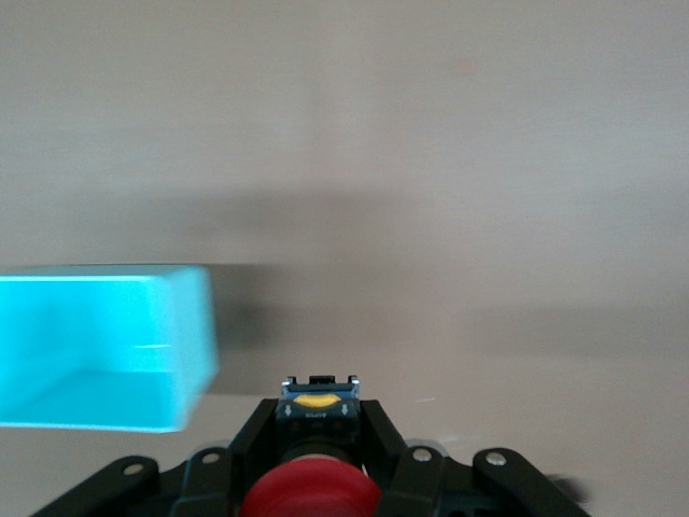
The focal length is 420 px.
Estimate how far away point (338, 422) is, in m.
0.137
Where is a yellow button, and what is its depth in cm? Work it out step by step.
Pixel: (324, 401)
Edge pixels: (295, 402), (340, 400)
Apparent span = √((340 − 295)² + (402 − 400)²) = 45 px
Real span ≈ 1.5 cm
Depth = focal length × real span ÷ apparent span = 420 × 1.5 ÷ 45 = 14.0 cm
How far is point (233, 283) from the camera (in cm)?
33.5
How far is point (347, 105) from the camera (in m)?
0.299
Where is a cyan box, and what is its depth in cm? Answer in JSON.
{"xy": [109, 345], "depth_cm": 35.8}
